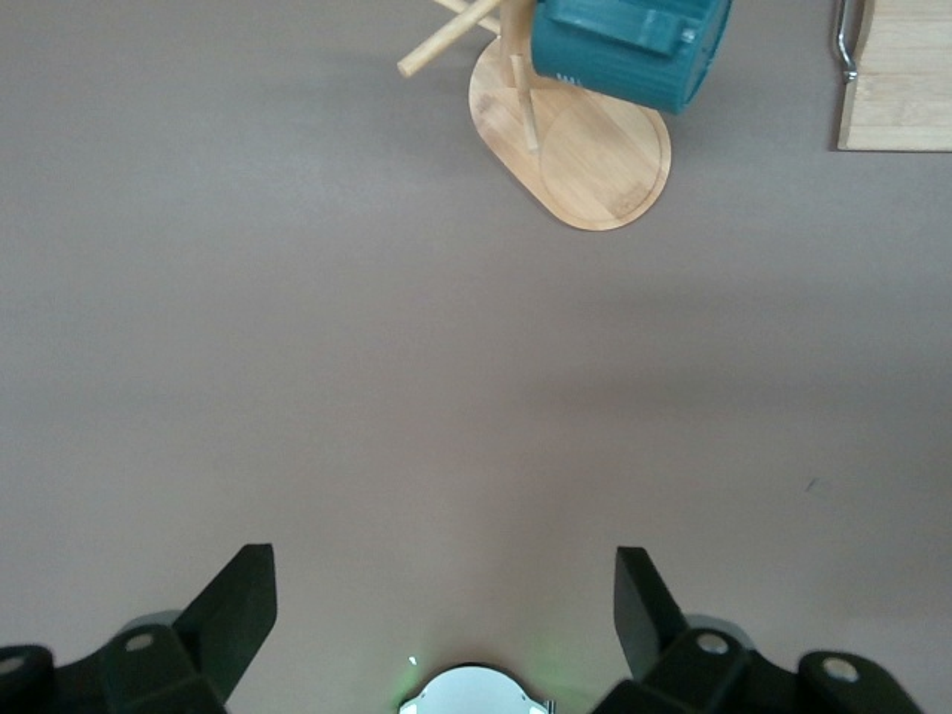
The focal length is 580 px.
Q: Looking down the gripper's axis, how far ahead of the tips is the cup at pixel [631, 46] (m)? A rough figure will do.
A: 0.17
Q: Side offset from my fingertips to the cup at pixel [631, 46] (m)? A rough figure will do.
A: right by 0.09
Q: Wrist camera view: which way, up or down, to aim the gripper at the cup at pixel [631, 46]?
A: up
